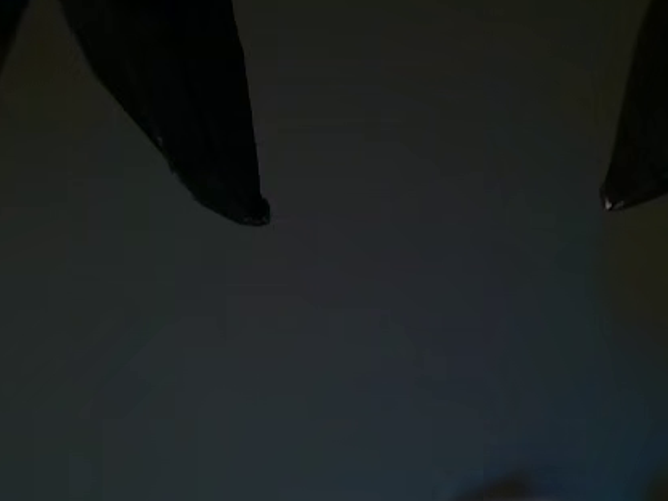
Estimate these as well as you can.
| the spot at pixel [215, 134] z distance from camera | 8.8 centimetres |
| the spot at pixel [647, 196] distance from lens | 9.8 centimetres |
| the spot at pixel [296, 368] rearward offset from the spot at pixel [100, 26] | 26.2 centimetres |
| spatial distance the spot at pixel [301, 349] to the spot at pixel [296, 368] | 1.1 centimetres |
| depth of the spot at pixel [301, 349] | 34.2 centimetres |
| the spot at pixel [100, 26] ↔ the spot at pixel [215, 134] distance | 2.0 centimetres |
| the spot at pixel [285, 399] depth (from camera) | 32.7 centimetres |
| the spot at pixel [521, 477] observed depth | 31.7 centimetres |
